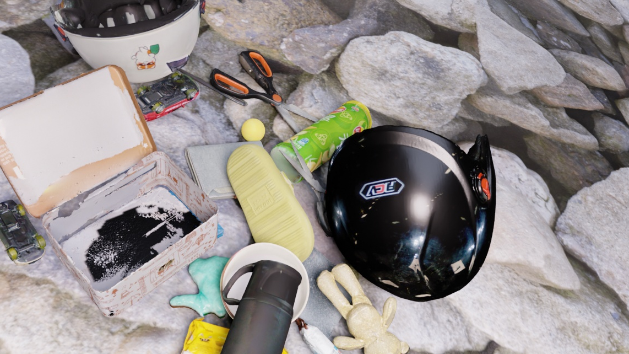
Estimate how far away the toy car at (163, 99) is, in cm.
83.1
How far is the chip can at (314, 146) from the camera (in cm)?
87.8
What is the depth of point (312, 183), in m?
0.790
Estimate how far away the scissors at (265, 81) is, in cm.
93.4
